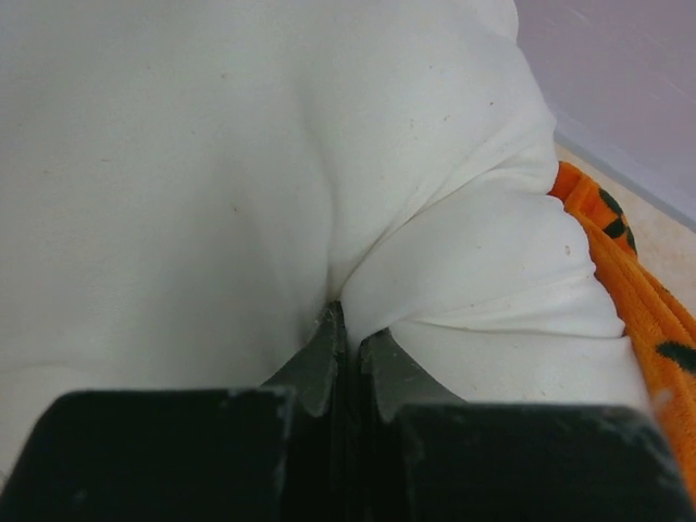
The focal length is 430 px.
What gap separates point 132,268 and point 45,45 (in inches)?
3.40

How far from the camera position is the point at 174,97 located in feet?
0.485

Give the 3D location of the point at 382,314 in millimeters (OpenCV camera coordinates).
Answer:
(8, 15, 120)

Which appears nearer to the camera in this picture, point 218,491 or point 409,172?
point 218,491

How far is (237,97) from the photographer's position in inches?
5.74

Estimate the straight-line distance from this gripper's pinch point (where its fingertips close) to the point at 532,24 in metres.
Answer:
0.372

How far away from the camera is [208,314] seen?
0.147 meters

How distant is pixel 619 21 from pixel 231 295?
40.3 centimetres

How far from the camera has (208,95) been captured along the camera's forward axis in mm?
147

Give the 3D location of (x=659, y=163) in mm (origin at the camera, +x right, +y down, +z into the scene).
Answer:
(342, -110, 469)

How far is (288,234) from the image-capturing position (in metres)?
0.142

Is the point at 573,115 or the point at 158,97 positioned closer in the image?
the point at 158,97

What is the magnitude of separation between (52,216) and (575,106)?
47.4cm

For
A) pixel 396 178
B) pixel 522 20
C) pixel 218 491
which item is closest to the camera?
pixel 218 491

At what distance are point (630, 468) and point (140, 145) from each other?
16.0 centimetres

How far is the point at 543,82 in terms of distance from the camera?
43.2 centimetres

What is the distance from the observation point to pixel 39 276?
0.140m

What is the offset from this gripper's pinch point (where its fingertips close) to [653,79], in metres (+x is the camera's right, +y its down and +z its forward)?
(0.277, -0.188, 0.241)

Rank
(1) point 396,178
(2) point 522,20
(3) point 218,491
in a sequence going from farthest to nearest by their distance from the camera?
1. (2) point 522,20
2. (1) point 396,178
3. (3) point 218,491

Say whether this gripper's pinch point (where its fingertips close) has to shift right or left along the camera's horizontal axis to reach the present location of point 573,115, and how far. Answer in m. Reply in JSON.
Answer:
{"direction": "right", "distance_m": 0.236}

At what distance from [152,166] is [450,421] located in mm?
146

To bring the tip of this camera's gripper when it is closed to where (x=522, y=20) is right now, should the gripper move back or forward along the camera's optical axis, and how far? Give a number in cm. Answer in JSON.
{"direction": "forward", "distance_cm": 23.6}

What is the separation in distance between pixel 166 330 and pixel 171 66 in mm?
92

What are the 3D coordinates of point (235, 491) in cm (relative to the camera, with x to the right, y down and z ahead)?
(-0.8, 1.6, 3.0)

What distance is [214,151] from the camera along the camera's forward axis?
148mm

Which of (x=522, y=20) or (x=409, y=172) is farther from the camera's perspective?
(x=522, y=20)

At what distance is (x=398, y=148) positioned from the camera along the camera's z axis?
0.133 m
